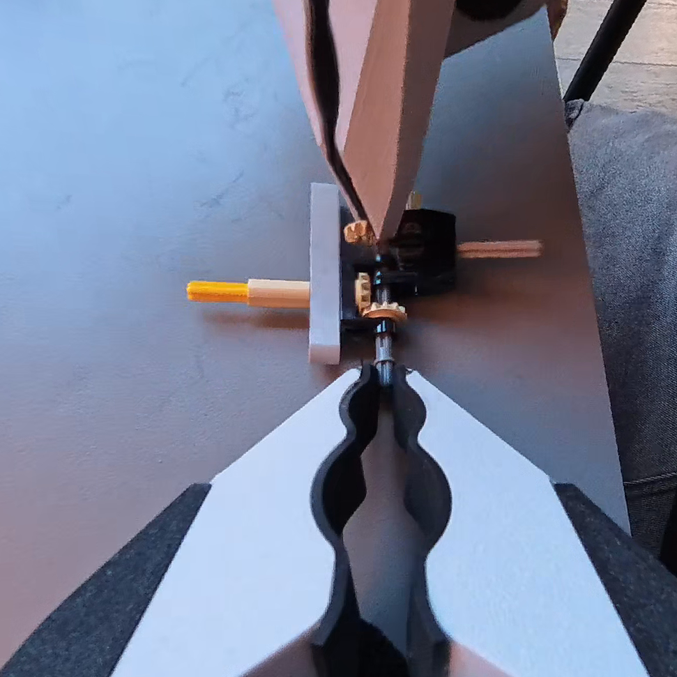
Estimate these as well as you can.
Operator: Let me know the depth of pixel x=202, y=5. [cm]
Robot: 20.5cm.
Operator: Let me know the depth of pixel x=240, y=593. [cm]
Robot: 7.2cm.
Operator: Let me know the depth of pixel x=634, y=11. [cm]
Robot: 58.3cm.
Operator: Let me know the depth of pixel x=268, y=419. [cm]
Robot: 14.9cm.
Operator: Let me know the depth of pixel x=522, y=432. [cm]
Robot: 14.9cm.
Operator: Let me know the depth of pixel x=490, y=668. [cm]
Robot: 5.9cm.
